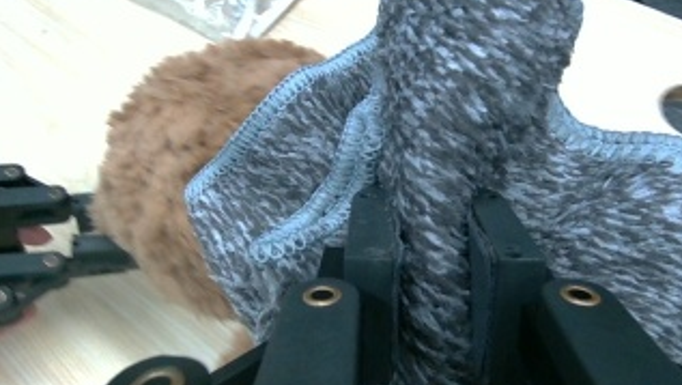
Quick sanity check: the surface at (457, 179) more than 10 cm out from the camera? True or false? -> False
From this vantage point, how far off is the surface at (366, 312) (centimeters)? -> 7.6 cm
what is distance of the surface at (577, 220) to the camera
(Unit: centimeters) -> 9.0 cm
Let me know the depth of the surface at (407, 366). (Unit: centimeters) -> 8.7 cm
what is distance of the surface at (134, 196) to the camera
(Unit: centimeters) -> 18.6 cm
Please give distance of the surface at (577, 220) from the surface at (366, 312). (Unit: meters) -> 0.048 m
